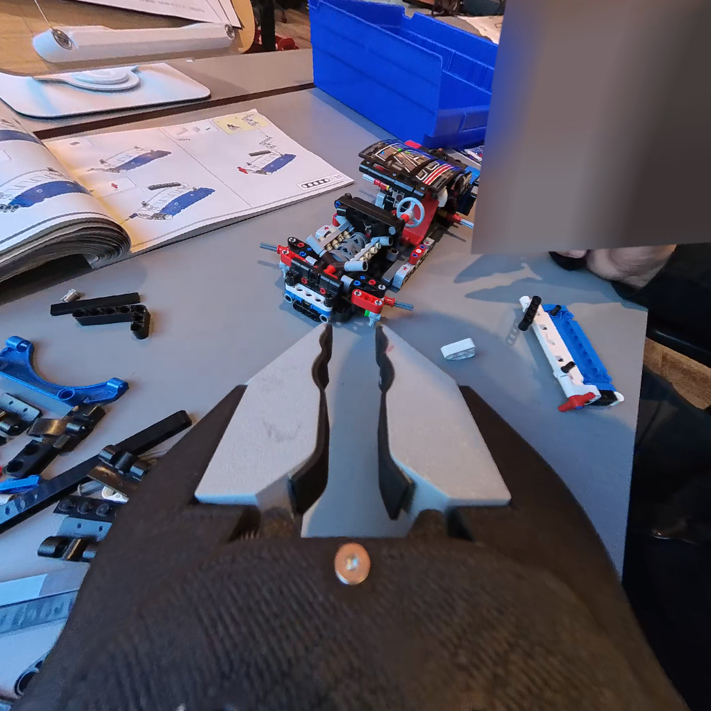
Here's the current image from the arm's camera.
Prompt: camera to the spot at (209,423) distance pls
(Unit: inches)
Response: approx. 3.2 inches

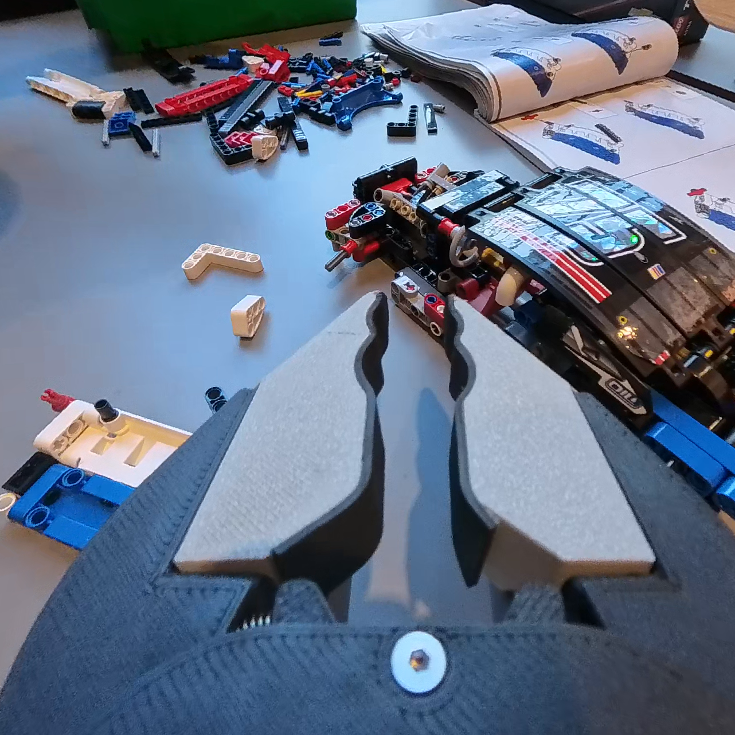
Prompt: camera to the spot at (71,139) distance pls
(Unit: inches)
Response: approx. 15.3 inches

